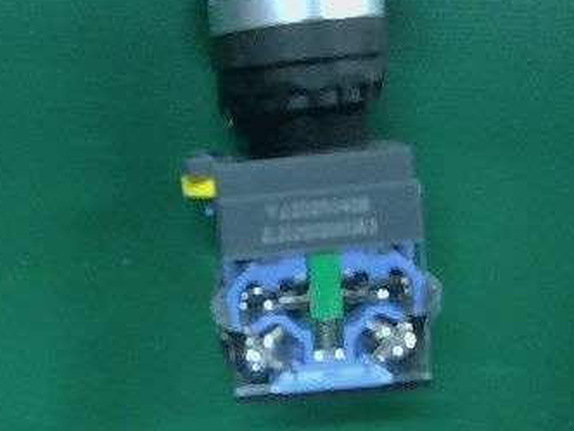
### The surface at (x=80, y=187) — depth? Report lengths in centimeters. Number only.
14

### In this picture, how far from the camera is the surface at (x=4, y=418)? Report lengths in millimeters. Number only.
148

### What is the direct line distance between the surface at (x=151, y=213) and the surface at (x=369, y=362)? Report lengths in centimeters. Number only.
5

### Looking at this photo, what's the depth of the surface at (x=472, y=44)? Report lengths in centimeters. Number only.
15

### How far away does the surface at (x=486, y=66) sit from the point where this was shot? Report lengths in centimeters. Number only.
15

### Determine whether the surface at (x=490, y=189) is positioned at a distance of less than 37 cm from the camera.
yes

